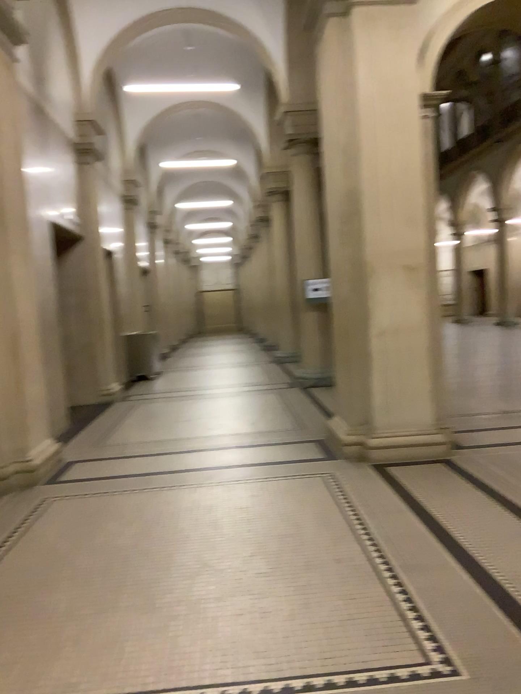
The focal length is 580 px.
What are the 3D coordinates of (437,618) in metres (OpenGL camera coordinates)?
(0.79, -1.24, -2.57)

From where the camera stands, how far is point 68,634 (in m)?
2.63

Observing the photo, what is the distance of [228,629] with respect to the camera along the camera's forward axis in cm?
260

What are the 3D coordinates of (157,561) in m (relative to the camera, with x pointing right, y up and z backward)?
(-0.59, -1.28, -3.34)

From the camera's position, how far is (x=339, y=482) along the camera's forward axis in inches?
178

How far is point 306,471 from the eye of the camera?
4.86 metres

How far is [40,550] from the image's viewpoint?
364 cm

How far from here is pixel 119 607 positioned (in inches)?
112

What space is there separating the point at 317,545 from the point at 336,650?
1.04 m

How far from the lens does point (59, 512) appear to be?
4.31m

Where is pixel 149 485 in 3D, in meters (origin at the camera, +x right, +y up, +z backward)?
(-0.90, -1.20, -4.74)

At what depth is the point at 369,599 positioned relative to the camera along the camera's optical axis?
2779mm

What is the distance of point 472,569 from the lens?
3012 millimetres

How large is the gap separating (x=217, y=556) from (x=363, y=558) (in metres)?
0.84
